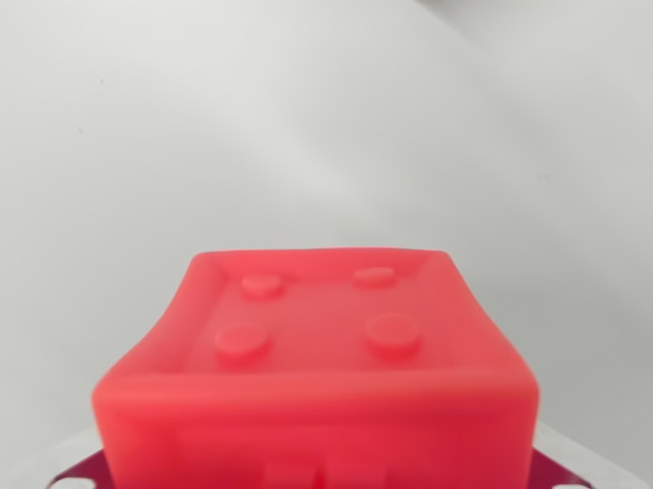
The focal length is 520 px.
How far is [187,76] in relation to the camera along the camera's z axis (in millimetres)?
188

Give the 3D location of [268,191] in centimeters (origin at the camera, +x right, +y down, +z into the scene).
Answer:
(-2.6, -2.1, 20.0)

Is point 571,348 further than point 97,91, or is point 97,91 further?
point 571,348

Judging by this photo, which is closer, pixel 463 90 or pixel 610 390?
pixel 463 90

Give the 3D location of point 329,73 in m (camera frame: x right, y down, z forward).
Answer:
(-0.002, -0.063, 0.188)

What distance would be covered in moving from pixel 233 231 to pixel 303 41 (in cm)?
7.6

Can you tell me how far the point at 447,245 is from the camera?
20.6 cm

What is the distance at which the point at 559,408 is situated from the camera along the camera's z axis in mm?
226

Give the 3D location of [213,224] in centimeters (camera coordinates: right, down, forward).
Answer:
(-4.8, -0.9, 20.4)

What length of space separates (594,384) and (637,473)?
5.3cm

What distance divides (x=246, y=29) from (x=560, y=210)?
136 mm

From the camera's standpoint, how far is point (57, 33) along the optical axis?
0.184m

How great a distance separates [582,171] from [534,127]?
0.026m

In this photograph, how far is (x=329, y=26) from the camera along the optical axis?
0.183m

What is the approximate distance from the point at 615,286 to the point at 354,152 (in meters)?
0.119

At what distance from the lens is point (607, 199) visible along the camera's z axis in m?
0.201

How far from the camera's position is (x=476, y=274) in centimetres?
20.9

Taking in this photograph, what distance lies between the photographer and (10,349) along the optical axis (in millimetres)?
218

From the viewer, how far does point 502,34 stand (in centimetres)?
18.4

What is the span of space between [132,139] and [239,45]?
53mm
